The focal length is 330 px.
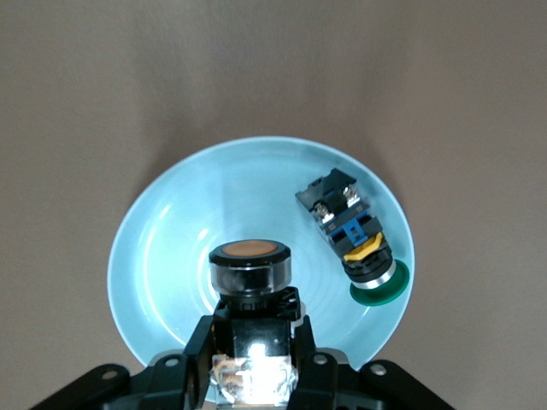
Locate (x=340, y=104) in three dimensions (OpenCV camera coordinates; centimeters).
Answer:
(3.7, -5.9, 18.8)

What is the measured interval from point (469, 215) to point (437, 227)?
0.94 inches

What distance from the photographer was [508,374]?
0.28 m

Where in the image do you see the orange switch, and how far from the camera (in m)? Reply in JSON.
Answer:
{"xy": [249, 267], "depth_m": 0.139}

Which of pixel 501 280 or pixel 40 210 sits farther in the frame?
pixel 501 280

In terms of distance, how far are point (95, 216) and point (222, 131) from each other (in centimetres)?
8.9

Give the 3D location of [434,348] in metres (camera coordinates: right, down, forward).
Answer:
(0.125, 0.111, 0.259)

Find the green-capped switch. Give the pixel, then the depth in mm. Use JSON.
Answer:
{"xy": [355, 239], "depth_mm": 175}

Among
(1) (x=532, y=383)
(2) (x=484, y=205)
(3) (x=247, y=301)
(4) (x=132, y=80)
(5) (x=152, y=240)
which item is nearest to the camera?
(3) (x=247, y=301)

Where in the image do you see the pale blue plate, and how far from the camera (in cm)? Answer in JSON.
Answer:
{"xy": [163, 248], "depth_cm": 20.0}

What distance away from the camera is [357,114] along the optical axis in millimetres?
192

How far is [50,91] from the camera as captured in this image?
0.552 ft

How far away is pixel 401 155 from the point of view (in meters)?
0.20

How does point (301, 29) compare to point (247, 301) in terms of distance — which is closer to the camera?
point (247, 301)

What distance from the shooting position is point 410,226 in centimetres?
22.0

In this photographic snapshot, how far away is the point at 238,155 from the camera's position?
18.1 cm

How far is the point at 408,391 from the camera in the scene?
0.10 m

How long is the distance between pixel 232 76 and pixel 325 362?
145 millimetres

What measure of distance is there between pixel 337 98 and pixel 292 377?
145mm

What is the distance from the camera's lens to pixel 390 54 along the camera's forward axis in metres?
0.18
